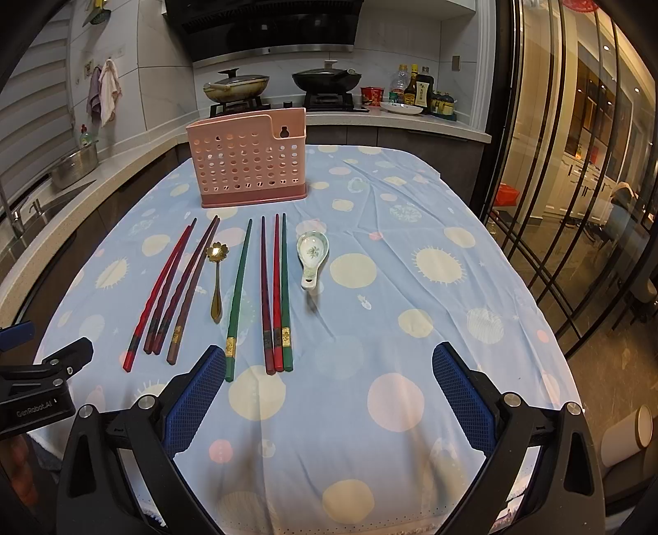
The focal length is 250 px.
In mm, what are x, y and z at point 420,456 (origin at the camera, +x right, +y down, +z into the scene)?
(64, 129, 141)

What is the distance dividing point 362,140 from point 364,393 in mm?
944

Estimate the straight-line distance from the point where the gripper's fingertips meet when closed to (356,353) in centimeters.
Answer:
8.6

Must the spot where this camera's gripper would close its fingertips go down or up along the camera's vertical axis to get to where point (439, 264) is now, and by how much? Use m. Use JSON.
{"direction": "up", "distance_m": 0.052}

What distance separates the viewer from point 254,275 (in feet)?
0.897

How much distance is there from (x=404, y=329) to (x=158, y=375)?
0.231 metres

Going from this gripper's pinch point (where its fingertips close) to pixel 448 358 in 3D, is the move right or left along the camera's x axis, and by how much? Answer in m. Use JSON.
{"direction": "right", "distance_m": 0.048}

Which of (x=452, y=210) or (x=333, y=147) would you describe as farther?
(x=333, y=147)

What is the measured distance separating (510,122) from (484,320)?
41.24 inches

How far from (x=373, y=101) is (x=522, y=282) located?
1.254 m

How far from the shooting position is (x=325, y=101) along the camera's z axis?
98.9 centimetres

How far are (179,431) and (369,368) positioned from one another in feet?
0.527

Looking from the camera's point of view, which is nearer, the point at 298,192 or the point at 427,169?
the point at 298,192

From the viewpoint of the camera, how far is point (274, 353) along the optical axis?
202 mm

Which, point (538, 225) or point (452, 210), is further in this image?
point (538, 225)

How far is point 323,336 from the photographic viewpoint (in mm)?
221

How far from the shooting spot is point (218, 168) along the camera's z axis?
1.143ft

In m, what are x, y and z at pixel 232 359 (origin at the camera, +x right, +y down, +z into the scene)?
(-0.083, 0.070, 0.197)

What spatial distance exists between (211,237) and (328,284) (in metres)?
0.183

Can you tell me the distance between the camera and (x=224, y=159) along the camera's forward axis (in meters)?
0.339

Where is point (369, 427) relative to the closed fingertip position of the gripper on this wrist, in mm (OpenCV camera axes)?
(27, 73, 32)

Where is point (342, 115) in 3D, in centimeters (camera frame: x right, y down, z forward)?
(4.3, -59.4, 80.6)

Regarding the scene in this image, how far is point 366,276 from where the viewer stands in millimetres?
278

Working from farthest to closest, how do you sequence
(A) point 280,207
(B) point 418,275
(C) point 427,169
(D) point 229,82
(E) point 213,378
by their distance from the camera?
(D) point 229,82, (C) point 427,169, (A) point 280,207, (B) point 418,275, (E) point 213,378

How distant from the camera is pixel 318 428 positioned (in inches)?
6.33

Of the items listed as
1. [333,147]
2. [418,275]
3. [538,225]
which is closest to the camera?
[418,275]

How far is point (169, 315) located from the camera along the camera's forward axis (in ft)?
0.738
